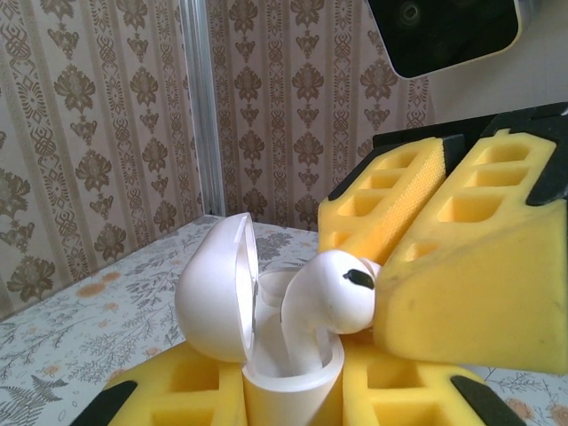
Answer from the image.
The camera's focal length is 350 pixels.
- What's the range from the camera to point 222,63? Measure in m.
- I'd estimate 0.762 m.
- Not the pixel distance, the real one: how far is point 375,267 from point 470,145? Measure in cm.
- That's roughly 6.9 cm.
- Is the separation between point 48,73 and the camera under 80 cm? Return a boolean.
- true
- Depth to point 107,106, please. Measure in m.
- Estimated at 0.609 m.
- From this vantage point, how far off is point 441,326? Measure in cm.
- Approximately 6.3 cm.
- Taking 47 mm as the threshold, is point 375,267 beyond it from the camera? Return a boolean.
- true
